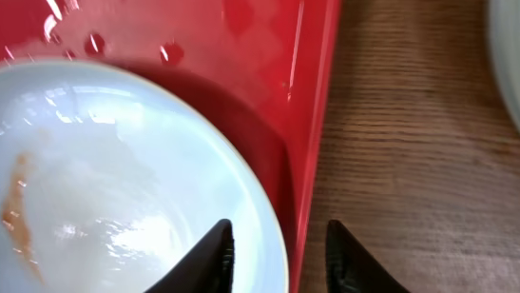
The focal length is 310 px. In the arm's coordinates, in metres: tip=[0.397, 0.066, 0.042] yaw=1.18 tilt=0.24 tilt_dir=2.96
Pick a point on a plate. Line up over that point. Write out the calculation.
Plate: at (114, 175)
Where the gripper would land: (285, 175)
Gap right in the image ~ -0.082 m
Gap up in the image ~ -0.003 m
Image right, in the arm's axes = (cos(yaw), sin(yaw)) = (cos(1.18), sin(1.18)) = (0.381, 0.925)
Image up, in the arm's axes = (-sin(yaw), cos(yaw)) = (-0.925, 0.381)
Move = gap right * image right + gap up * image up = -0.082 * (0.381, 0.925) + (-0.003) * (-0.925, 0.381) = (-0.028, -0.077) m
Target = tip + move = (0.397, 0.066) + (-0.028, -0.077) = (0.369, -0.011) m
Length of the move = sqrt((-0.028)**2 + (-0.077)**2) = 0.082 m
Lined up before moving (within 0.02 m)? 0.082 >= 0.02, so no
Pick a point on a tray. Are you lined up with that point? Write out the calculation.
Tray: at (213, 20)
Where the gripper would land: (285, 175)
Gap right in the image ~ -0.032 m
Gap up in the image ~ 0.069 m
Image right, in the arm's axes = (cos(yaw), sin(yaw)) = (cos(1.18), sin(1.18)) = (0.381, 0.925)
Image up, in the arm's axes = (-sin(yaw), cos(yaw)) = (-0.925, 0.381)
Move = gap right * image right + gap up * image up = -0.032 * (0.381, 0.925) + 0.069 * (-0.925, 0.381) = (-0.076, -0.003) m
Target = tip + move = (0.397, 0.066) + (-0.076, -0.003) = (0.321, 0.063) m
Length of the move = sqrt((-0.076)**2 + (-0.003)**2) = 0.076 m
Lined up (within 0.02 m)? 0.076 >= 0.02, so no
